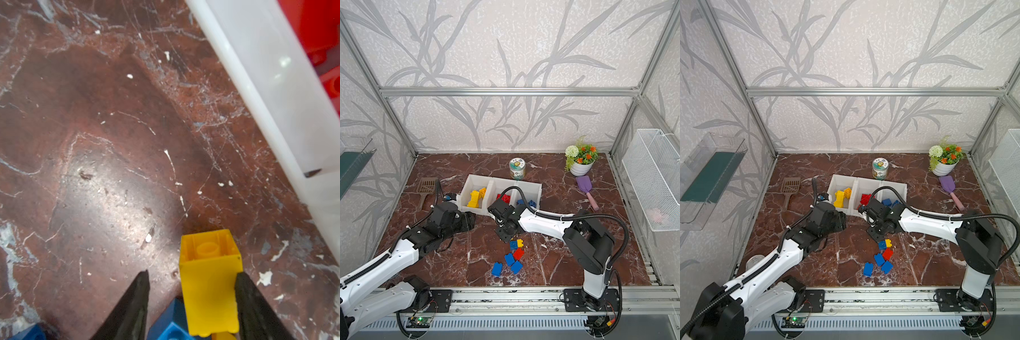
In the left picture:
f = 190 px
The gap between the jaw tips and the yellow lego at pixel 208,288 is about 1.0 cm.
